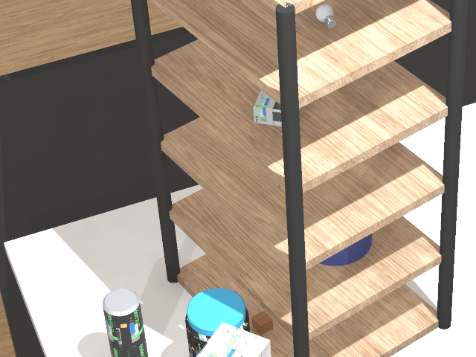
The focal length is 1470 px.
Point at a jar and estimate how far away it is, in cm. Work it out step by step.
Location: (213, 315)
Edge pixels: (186, 330), (244, 303)
Size in the image = √((244 − 186)² + (330 − 303)²) = 64 px
Physical size ≈ 8.8 cm
Depth = focal length × physical size / size in the image = 1470 × 8.8 / 64 = 202.1 cm
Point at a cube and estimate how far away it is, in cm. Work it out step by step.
Location: (262, 323)
Edge pixels: (257, 314), (266, 331)
Size in the image = √((266 − 257)² + (331 − 314)²) = 19 px
Physical size ≈ 2.8 cm
Depth = focal length × physical size / size in the image = 1470 × 2.8 / 19 = 216.6 cm
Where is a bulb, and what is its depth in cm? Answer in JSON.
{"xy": [326, 15], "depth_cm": 180.7}
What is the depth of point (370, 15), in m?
1.830
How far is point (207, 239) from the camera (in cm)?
212.9
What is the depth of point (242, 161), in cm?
204.8
